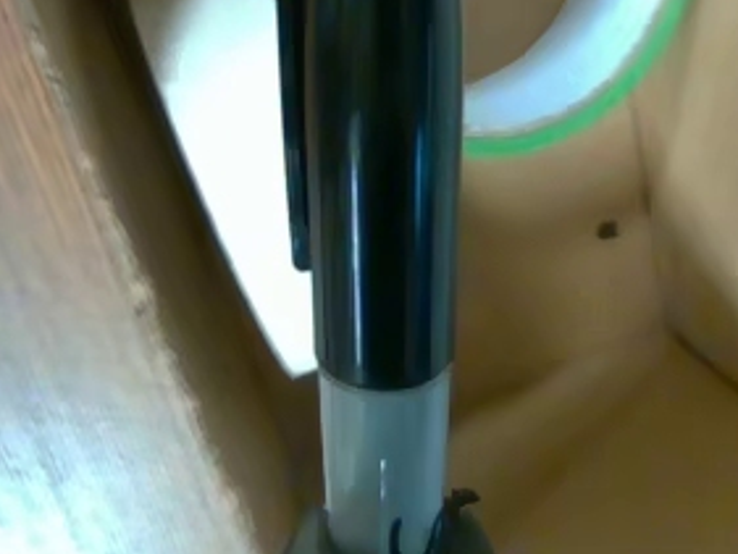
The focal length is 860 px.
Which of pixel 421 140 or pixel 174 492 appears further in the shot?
pixel 174 492

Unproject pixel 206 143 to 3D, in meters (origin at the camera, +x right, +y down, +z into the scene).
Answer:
(-0.026, -0.022, 0.139)

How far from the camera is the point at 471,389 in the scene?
268 mm

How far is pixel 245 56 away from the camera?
13.9cm

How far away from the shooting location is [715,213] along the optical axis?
0.725 feet

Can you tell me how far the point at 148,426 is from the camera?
25.8cm

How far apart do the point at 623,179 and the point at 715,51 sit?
63 mm

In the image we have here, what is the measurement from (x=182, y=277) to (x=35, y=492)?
13.2 centimetres

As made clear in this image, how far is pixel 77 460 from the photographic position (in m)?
0.258

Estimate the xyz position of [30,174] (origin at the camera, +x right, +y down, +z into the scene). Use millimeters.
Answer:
(-89, -27, 224)

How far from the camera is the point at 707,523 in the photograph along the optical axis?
201mm

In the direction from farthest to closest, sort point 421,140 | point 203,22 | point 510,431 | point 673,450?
point 510,431 > point 673,450 > point 203,22 > point 421,140

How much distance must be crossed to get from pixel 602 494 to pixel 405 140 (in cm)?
17.3

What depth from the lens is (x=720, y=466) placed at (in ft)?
0.707

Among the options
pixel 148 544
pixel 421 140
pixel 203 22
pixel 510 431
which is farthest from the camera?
pixel 148 544

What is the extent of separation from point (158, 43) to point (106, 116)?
1.6 cm

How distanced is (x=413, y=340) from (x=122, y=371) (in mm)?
190

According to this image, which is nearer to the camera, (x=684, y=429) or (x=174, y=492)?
(x=684, y=429)

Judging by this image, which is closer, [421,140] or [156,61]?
[421,140]

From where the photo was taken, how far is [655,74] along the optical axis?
229 mm

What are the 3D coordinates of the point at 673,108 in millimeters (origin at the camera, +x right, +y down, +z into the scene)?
(82, -45, 225)

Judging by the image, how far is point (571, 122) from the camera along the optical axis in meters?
0.204

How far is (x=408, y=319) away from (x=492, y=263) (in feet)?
0.603
